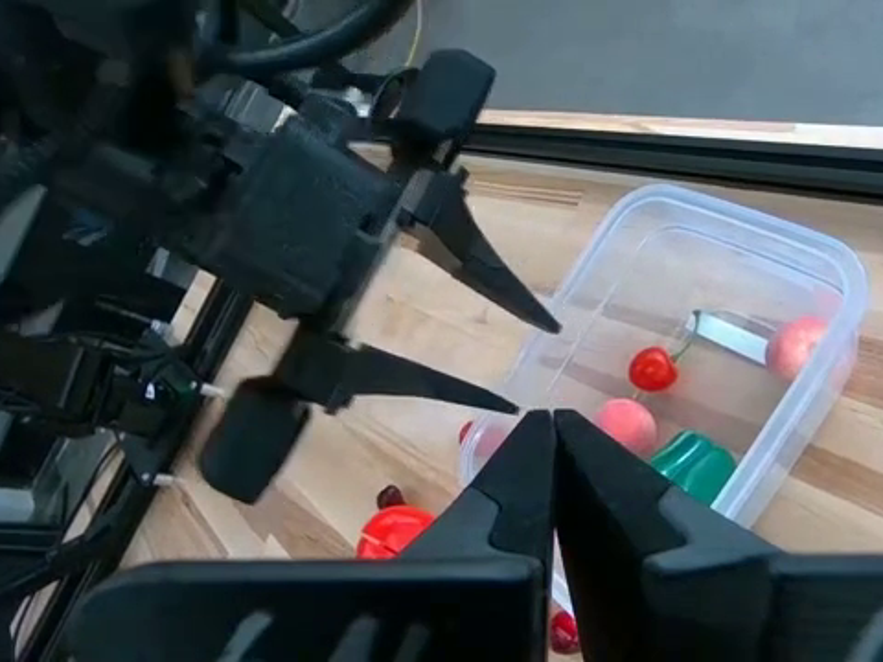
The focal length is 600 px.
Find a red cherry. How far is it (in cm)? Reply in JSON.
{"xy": [652, 368], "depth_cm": 31.6}
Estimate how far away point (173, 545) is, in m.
0.588
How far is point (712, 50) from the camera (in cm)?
149.7
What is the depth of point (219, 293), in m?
0.687
